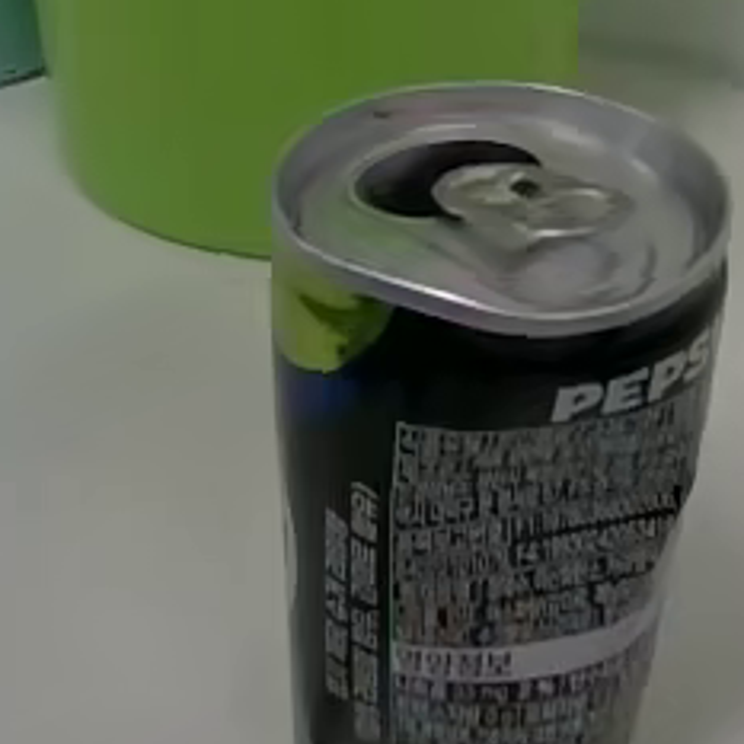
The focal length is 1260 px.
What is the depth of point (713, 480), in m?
0.25
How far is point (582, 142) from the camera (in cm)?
15.4
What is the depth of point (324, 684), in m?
0.17
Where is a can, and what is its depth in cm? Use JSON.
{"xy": [493, 375], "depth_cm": 12.7}
